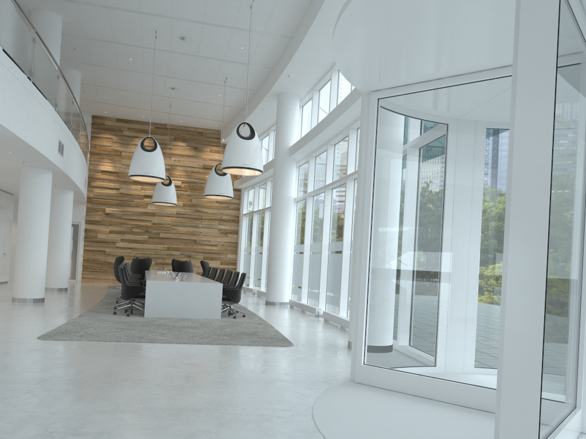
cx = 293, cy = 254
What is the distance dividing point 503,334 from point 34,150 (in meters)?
9.58

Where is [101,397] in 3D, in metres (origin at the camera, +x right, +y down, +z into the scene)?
(-1.63, 1.22, 4.33)

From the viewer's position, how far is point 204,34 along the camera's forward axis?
12370 millimetres

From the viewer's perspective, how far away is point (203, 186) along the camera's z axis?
2137cm

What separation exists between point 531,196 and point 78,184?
14211 mm

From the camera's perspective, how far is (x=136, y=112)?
19.5 m

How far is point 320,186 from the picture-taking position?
13.4m

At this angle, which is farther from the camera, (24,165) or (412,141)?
(24,165)

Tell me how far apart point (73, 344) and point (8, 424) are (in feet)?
10.9

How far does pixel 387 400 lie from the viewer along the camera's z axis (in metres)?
4.75

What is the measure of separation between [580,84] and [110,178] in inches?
795

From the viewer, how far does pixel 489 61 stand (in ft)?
14.8

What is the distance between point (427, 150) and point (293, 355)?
10.6ft

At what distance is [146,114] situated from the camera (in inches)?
778

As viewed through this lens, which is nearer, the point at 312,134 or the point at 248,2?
the point at 248,2

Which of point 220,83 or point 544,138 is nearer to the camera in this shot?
point 544,138

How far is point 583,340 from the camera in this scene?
2.31 m

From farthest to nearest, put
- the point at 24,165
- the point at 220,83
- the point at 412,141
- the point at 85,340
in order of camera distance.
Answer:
1. the point at 220,83
2. the point at 24,165
3. the point at 85,340
4. the point at 412,141

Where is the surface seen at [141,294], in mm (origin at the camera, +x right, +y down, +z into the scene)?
(-3037, 790, 10143)

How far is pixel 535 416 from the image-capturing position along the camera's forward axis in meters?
2.38

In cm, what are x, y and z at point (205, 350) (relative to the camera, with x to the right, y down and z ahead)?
(-118, 129, 685)

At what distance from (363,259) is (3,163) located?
9604mm

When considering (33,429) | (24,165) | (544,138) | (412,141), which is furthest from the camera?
(24,165)
